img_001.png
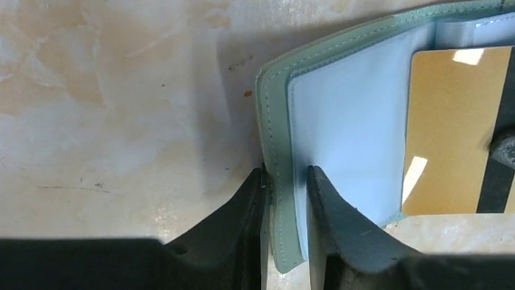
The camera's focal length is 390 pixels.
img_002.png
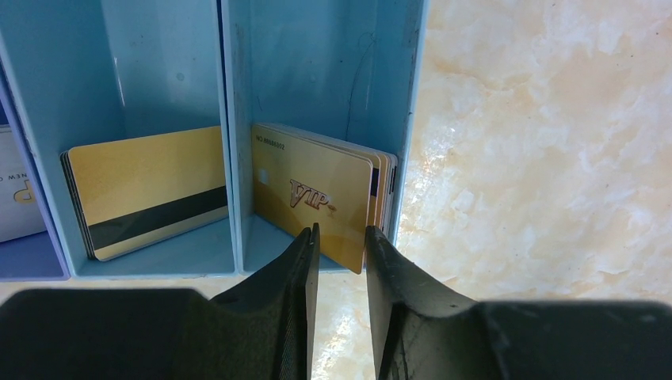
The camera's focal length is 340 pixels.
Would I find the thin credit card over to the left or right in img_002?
Left
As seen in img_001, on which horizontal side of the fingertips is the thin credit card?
Right
